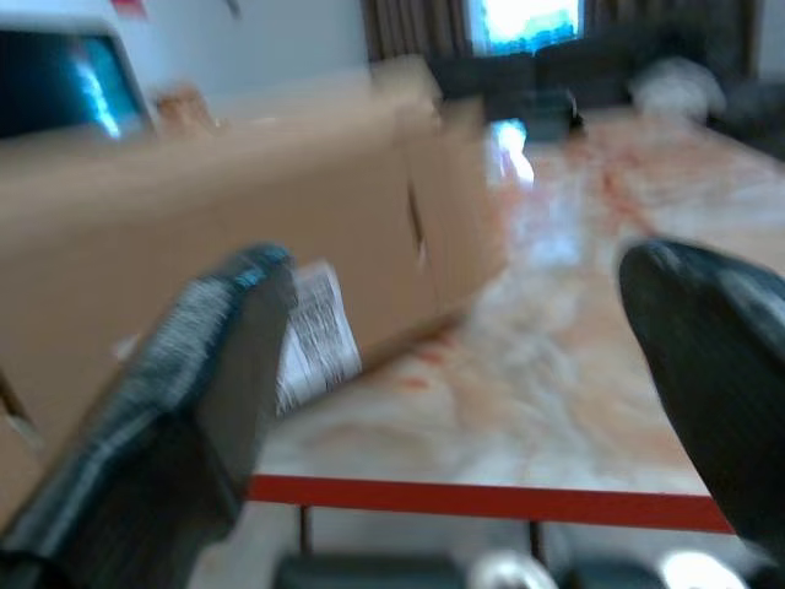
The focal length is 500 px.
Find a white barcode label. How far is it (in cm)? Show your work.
Pixel: (320, 356)
Endpoints: (319, 394), (323, 261)
Size in the image = sqrt((323 - 319)^2 + (394 - 261)^2) = 133 px
True size ≈ 6.9 cm
Depth = focal length * true size / size in the image = 500 * 6.9 / 133 = 25.9 cm
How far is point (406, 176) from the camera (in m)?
0.249
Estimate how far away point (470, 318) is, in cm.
27.8
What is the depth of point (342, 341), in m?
0.257
